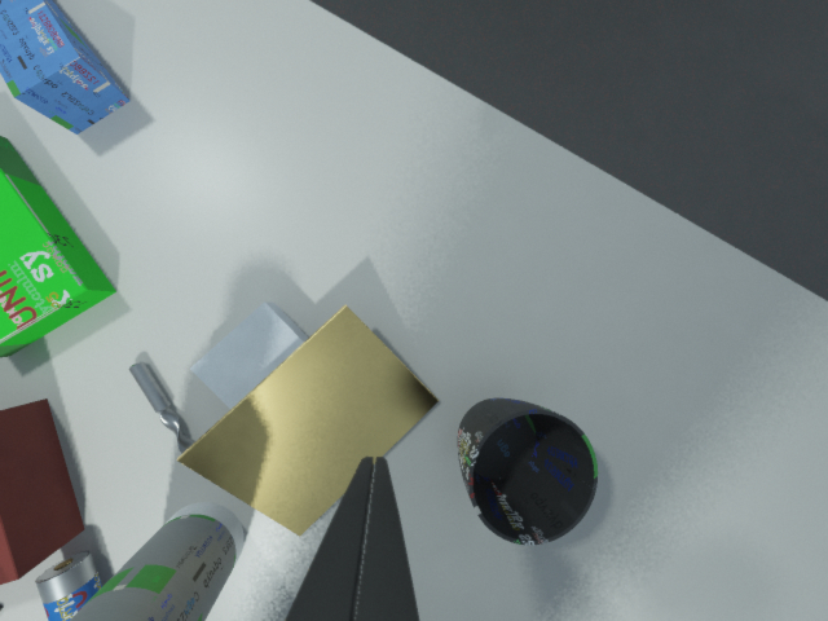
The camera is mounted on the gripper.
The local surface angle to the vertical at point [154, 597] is 0°.
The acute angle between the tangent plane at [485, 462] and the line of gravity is 90°.
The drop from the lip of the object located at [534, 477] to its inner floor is 59 mm.
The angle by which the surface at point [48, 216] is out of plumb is 0°.
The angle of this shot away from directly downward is 6°.
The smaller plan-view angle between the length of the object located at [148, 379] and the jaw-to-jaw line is 58°.
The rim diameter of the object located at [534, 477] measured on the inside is 73 mm.
